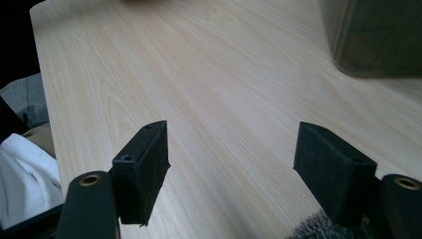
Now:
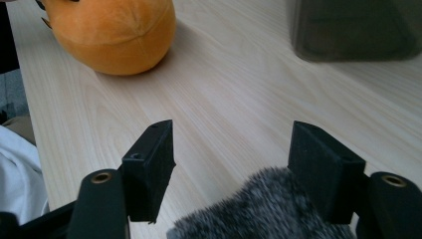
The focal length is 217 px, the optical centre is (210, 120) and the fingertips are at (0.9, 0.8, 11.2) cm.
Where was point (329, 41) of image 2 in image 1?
[376, 54]
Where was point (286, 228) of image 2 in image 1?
out of view
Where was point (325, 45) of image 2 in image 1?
[372, 58]
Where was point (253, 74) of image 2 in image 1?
[290, 91]
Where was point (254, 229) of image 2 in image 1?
out of view
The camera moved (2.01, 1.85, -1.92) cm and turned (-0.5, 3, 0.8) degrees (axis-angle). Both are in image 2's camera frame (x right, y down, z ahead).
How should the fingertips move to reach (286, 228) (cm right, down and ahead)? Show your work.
Match in image 1: out of view, so can't triangulate
Depth by eye ≈ 11.8 cm
Right of the camera = (x − centre x) × depth / focal length = (286 − 210) × 11.8 / 217 = 4.1 cm
Down from the camera = (y − centre y) × depth / focal length = (228 − 120) × 11.8 / 217 = 5.9 cm
Offset = (right, down, depth) − fingertips = (4.1, 5.9, 11.8) − (0.9, 0.8, 11.2) = (3.2, 5.1, 0.6) cm
Between the fingers? no
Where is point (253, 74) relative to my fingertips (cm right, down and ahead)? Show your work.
Match in image 1: (290, 91)
Lens distortion: small
Without the rotation = (290, 91) rotated by (0.5, -3, -0.8) degrees = (277, 89)
Disparity in x = 277 − 253 = 24 px
Pixels from centre = 277 − 210 = 67 px
Depth = (focal length × move right − pixels from centre × move ahead) / disparity = (217 × 2.01 − 67 × (-1.92)) / 24 = (436.17 − (-128.64)) / 24 = 564.81 / 24 = 23.5 cm
Right of the camera = (x − centre x) × depth / focal length = (253 − 210) × 23.5 / 217 = 4.7 cm
Down from the camera = (y − centre y) × depth / focal length = (74 − 120) × 23.5 / 217 = -5.0 cm
Offset = (right, down, depth) − fingertips = (4.7, -5.0, 23.5) − (0.9, 0.8, 11.2) = (3.8, -5.8, 12.3) cm
Between the fingers? no
